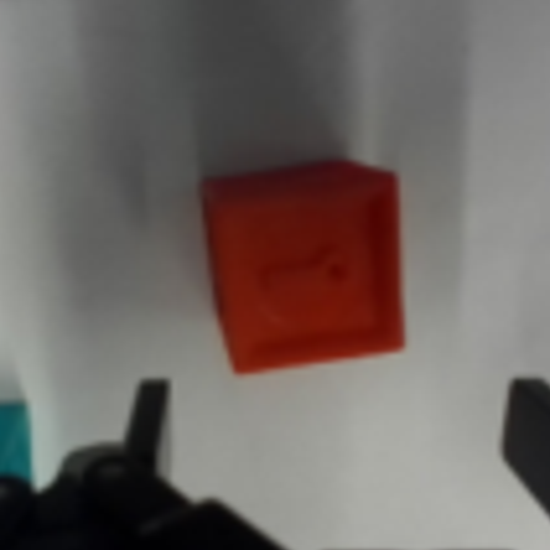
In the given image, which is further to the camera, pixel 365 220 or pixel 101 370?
pixel 101 370

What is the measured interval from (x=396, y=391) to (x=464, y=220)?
2.90 inches

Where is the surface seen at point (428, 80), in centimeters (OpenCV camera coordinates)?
(5.5, -7.0, 23.6)

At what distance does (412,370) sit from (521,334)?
1.85 inches

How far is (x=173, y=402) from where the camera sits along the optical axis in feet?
0.810

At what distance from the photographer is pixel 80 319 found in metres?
0.234

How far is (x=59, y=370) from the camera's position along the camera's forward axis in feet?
0.778

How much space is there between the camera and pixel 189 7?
0.714 feet

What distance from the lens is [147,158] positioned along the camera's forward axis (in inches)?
8.90

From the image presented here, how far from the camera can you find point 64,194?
22.4 cm

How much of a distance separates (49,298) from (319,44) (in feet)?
0.442

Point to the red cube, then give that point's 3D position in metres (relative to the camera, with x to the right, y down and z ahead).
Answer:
(308, 262), at (0.010, -0.004, 0.192)

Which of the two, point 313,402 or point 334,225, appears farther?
point 313,402

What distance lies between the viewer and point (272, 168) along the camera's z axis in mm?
234

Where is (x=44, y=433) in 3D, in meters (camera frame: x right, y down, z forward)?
(-0.092, 0.063, 0.242)

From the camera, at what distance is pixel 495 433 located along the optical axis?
27.2cm
